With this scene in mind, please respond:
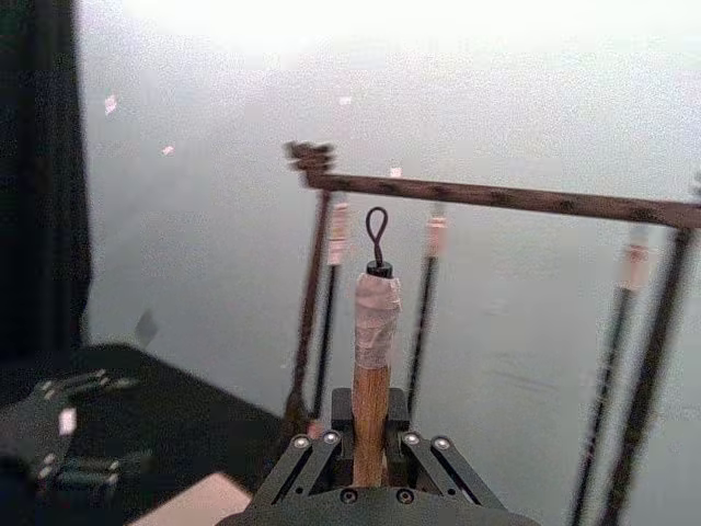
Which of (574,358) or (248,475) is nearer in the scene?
(574,358)

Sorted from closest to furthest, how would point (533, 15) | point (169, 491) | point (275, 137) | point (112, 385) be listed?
point (112, 385), point (533, 15), point (169, 491), point (275, 137)

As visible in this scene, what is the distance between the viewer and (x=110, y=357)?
765mm

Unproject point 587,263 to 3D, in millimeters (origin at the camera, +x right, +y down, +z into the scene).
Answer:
(226, 0, 404)

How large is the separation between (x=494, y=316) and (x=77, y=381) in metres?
0.397

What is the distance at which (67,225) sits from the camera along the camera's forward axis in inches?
33.70

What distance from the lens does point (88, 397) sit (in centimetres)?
36.6

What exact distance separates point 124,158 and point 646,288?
831 mm

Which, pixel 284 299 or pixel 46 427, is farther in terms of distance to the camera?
pixel 284 299

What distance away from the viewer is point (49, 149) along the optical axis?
830 millimetres

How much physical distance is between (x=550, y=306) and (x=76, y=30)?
0.990 metres

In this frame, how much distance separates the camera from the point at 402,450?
130mm

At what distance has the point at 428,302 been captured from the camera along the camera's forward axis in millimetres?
314

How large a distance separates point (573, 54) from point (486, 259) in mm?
209

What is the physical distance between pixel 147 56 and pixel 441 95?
0.556m

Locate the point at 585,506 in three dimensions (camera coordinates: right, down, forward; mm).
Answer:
(145, 149, 261)

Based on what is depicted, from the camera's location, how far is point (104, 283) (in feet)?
2.848

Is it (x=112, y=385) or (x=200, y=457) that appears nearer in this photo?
(x=112, y=385)

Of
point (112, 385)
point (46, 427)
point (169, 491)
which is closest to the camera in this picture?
point (46, 427)

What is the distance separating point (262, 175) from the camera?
61.8 centimetres

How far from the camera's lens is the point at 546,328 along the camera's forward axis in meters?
0.428

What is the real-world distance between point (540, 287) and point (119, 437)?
1.731 feet

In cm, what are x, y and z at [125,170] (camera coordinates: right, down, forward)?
(-41.6, -17.4, 80.0)
